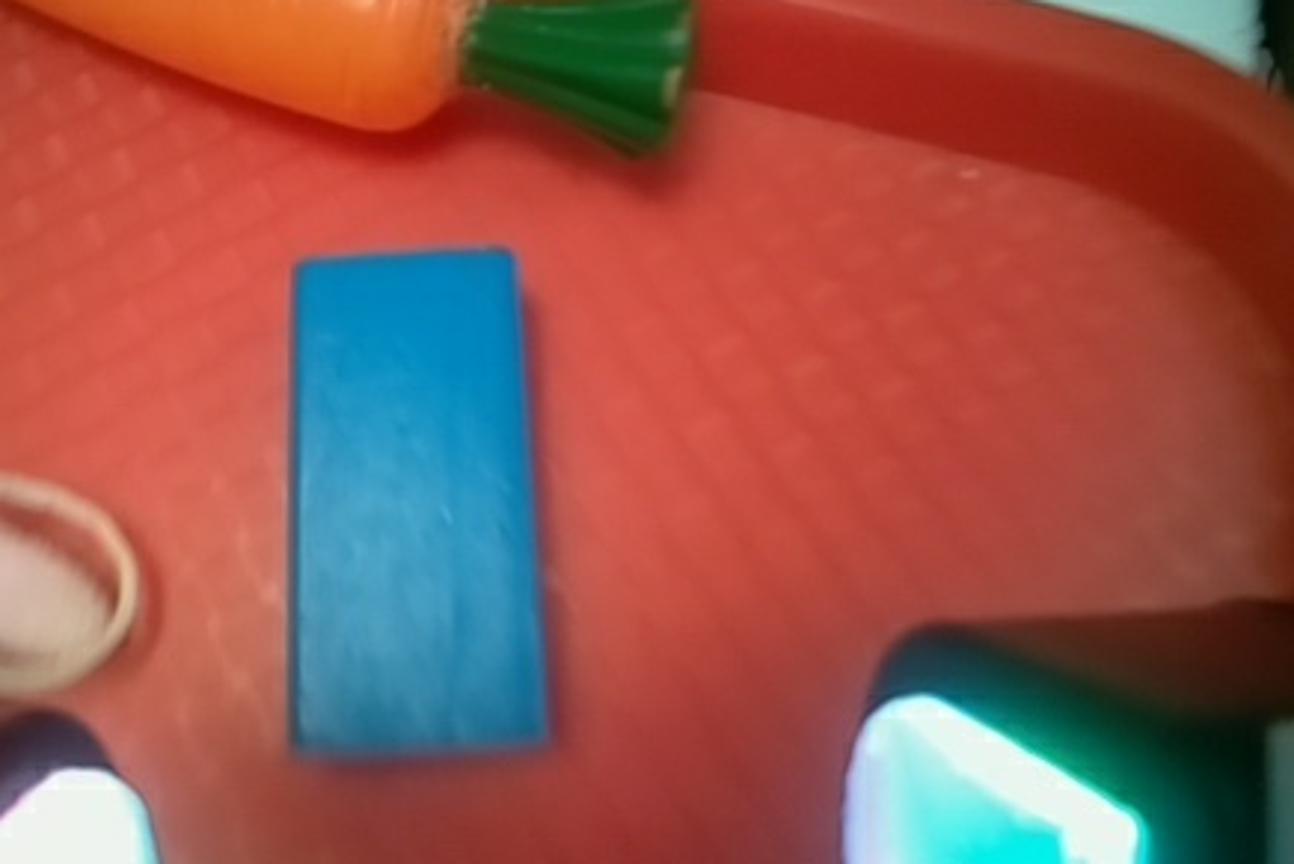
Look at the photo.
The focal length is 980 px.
**Dragging the toy carrot at <342, 16> to the left in the image: toward the centre or away from the centre?
A. away from the centre B. toward the centre**
A.

**If this photo were rotated 180 degrees, which would then sit nearer the top edge, the toy carrot at <342, 16> or the blue block at <416, 630>?
A. the toy carrot B. the blue block**
B.

**Viewed in portrait after a clockwise quarter-turn, does the red tray at <989, 307> lie toward the bottom or top?
A. bottom B. top**
A.

